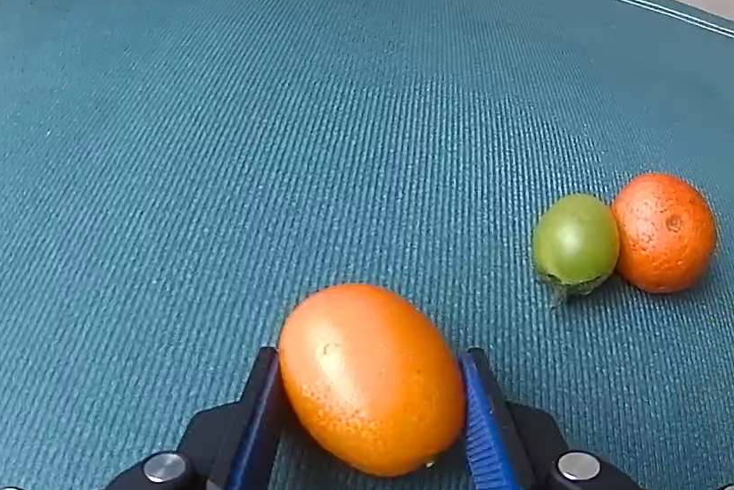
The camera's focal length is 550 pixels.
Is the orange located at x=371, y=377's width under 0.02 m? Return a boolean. False
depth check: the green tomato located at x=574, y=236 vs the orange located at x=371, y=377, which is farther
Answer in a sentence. The farther one is the green tomato.
